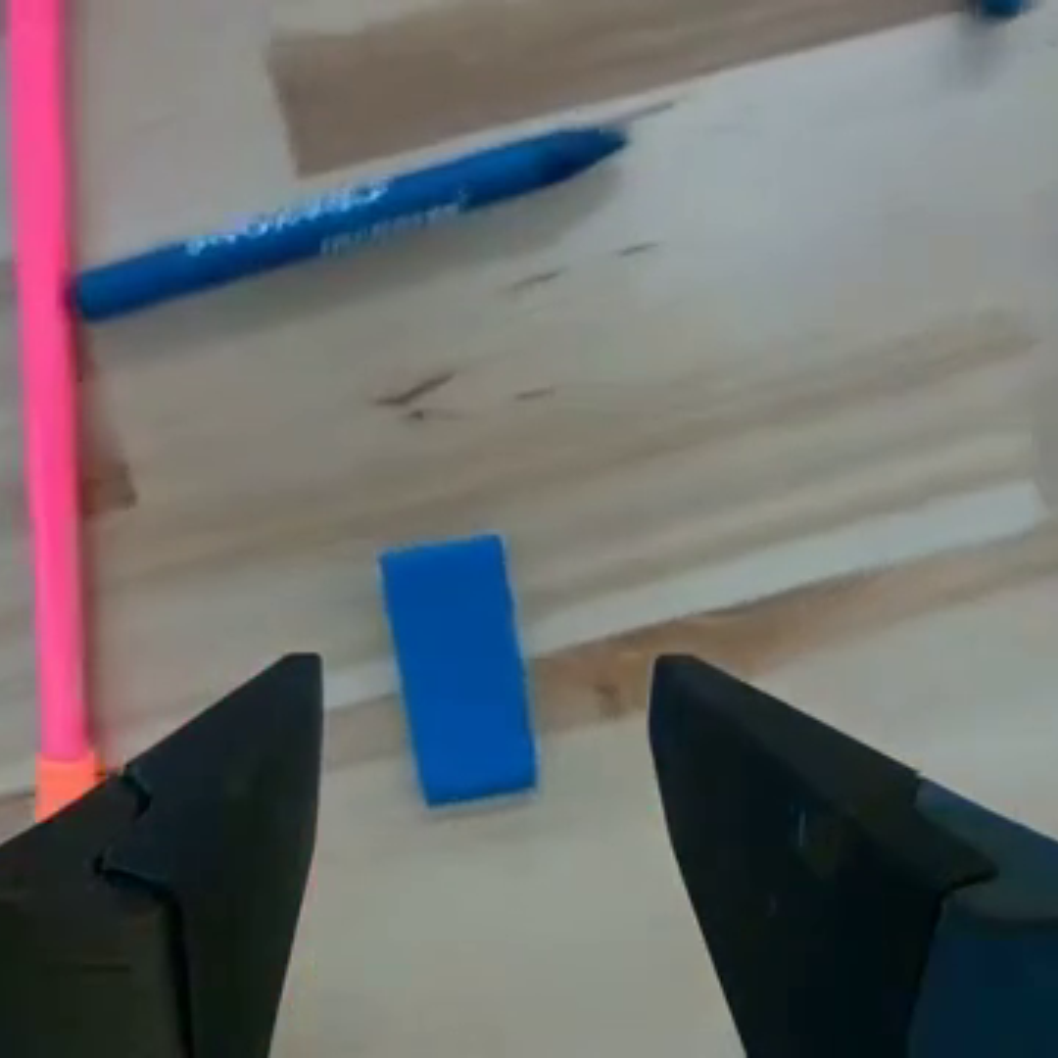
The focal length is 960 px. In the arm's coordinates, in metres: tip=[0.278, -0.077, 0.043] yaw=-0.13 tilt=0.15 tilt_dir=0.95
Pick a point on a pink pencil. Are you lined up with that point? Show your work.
Pink pencil: at (45, 412)
Going straight down, the gripper lands at: (457, 583)
Offset right in the picture ≈ -0.066 m
Offset up in the picture ≈ 0.030 m
Picture right, in the arm's axes = (cos(yaw), sin(yaw)) = (cos(-0.13), sin(-0.13)) = (0.992, -0.130)
Picture up, in the arm's axes = (-sin(yaw), cos(yaw)) = (0.130, 0.992)
Move = offset right × picture right + offset up × picture up = -0.066 × (0.992, -0.130) + 0.030 × (0.130, 0.992) = (-0.062, 0.038) m
Target = tip + move = (0.278, -0.077) + (-0.062, 0.038) = (0.216, -0.039) m
Distance to move = √((-0.062)² + 0.038²) = 0.073 m
Lined up (within 0.02 m)? 0.073 ≥ 0.02, so no
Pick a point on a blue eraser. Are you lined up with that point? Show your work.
Blue eraser: at (456, 668)
Going straight down, the gripper lands at: (457, 583)
Offset right in the picture ≈ 0.000 m
Offset up in the picture ≈ -0.015 m
Picture right, in the arm's axes = (cos(yaw), sin(yaw)) = (cos(-0.13), sin(-0.13)) = (0.992, -0.130)
Picture up, in the arm's axes = (-sin(yaw), cos(yaw)) = (0.130, 0.992)
Move = offset right × picture right + offset up × picture up = 0.000 × (0.992, -0.130) + (-0.015) × (0.130, 0.992) = (-0.002, -0.015) m
Target = tip + move = (0.278, -0.077) + (-0.002, -0.015) = (0.276, -0.092) m
Distance to move = √((-0.002)² + (-0.015)²) = 0.015 m
Lined up (within 0.02 m)? 0.015 < 0.02, so yes
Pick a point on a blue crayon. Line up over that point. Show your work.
Blue crayon: at (348, 216)
Going straight down, the gripper lands at: (457, 583)
Offset right in the picture ≈ -0.017 m
Offset up in the picture ≈ 0.059 m
Picture right, in the arm's axes = (cos(yaw), sin(yaw)) = (cos(-0.13), sin(-0.13)) = (0.992, -0.130)
Picture up, in the arm's axes = (-sin(yaw), cos(yaw)) = (0.130, 0.992)
Move = offset right × picture right + offset up × picture up = -0.017 × (0.992, -0.130) + 0.059 × (0.130, 0.992) = (-0.009, 0.061) m
Target = tip + move = (0.278, -0.077) + (-0.009, 0.061) = (0.269, -0.016) m
Distance to move = √((-0.009)² + 0.061²) = 0.062 m
Already lined up (within 0.02 m)? 0.062 ≥ 0.02, so no
